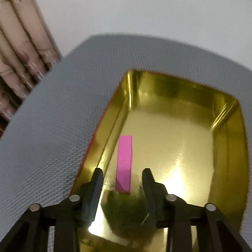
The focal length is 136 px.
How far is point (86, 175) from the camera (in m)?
0.14
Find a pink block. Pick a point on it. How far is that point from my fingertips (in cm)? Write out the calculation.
Where the fingertips would meet: at (121, 172), depth ≈ 13.1 cm
Pink block: at (124, 162), depth ≈ 15.4 cm
Ahead = object depth - fingertip depth = 15.4 - 13.1 = 2.3 cm
Right of the fingertips ≈ 0.3 cm
Down from the fingertips ≈ -0.6 cm
Straight-line distance = √(ahead² + right² + down²) = √(2.3² + 0.3² + (-0.6)²) = 2.4 cm
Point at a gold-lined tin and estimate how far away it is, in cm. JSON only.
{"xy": [232, 155], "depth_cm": 14.0}
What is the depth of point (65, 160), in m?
0.19
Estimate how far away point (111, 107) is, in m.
0.17
